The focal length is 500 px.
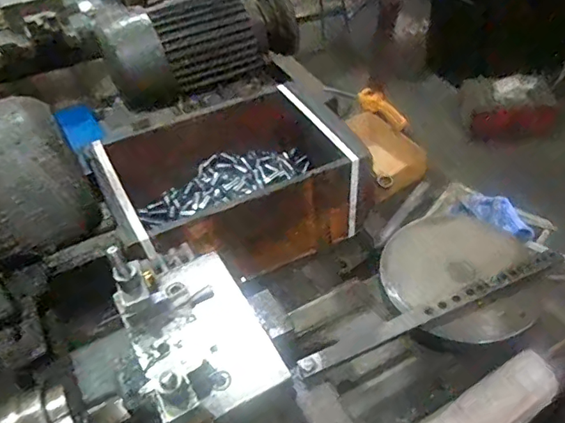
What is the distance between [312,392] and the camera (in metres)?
0.485

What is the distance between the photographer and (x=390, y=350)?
54.6 cm

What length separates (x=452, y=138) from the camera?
2345mm

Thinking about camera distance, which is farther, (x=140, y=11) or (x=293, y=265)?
(x=140, y=11)

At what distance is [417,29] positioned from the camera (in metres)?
2.415

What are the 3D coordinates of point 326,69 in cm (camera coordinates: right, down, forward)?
(21.5, -65.1, 237.0)

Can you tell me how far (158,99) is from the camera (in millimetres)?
944

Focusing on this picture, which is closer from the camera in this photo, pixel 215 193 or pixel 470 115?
pixel 215 193

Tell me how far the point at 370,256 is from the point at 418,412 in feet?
0.872

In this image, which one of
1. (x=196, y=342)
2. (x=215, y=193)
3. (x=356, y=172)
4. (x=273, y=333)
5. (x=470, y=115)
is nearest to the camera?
(x=196, y=342)

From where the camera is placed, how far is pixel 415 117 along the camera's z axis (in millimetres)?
2550

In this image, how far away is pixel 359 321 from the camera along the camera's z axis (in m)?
0.579

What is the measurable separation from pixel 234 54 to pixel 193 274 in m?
0.572

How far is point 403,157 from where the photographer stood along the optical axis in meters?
0.912

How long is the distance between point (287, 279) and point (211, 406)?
1.164 feet

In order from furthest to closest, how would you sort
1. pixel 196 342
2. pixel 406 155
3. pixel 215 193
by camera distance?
pixel 406 155
pixel 215 193
pixel 196 342

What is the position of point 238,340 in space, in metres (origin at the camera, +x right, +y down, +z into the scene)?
(-0.041, 0.123, 0.472)

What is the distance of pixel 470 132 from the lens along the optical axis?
2.293 m

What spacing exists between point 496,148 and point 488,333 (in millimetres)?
1995

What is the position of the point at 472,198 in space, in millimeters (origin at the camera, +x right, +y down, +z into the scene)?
(305, -21, 774)

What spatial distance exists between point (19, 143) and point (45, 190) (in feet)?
0.185

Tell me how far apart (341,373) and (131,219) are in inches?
12.66
